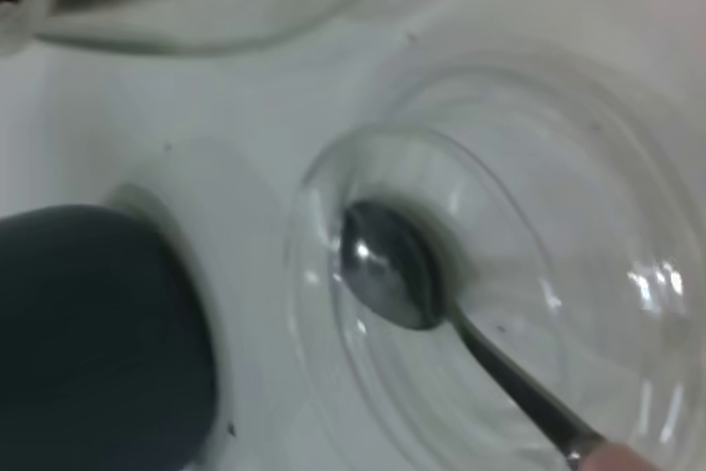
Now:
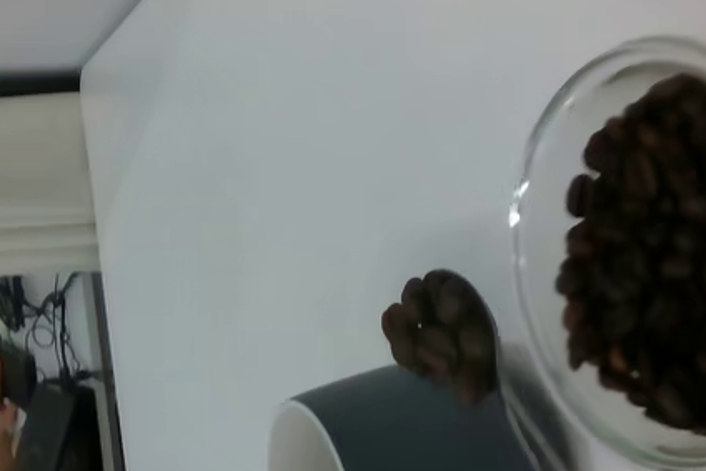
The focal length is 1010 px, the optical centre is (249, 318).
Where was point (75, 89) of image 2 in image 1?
out of view
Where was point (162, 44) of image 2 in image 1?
out of view
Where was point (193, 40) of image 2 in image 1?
out of view
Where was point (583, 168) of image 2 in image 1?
out of view
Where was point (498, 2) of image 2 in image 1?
out of view
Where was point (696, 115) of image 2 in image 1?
out of view
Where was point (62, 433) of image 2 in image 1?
out of view
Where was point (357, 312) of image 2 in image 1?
hidden
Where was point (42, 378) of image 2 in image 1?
out of view
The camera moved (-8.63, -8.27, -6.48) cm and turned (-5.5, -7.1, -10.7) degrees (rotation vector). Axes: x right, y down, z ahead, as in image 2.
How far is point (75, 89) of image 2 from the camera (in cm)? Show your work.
In image 1: out of view, so can't triangulate
Estimated depth: about 96.7 cm
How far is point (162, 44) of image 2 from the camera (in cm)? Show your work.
In image 1: out of view, so can't triangulate
Estimated depth: about 70.9 cm
